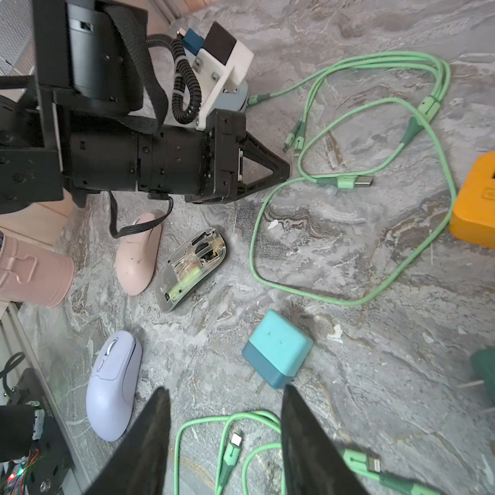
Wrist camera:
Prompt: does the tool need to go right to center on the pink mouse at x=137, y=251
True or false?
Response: false

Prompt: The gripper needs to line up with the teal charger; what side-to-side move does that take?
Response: right 39 mm

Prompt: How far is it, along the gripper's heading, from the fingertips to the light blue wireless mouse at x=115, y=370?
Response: about 157 mm

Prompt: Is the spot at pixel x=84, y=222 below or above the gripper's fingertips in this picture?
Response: above

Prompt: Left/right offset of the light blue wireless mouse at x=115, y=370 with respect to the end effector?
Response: left 128 mm

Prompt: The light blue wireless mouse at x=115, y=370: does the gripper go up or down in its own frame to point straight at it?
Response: down

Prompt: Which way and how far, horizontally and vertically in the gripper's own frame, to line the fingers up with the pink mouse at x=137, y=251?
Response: left 122 mm; down 84 mm

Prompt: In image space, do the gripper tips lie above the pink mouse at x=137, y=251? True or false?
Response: false

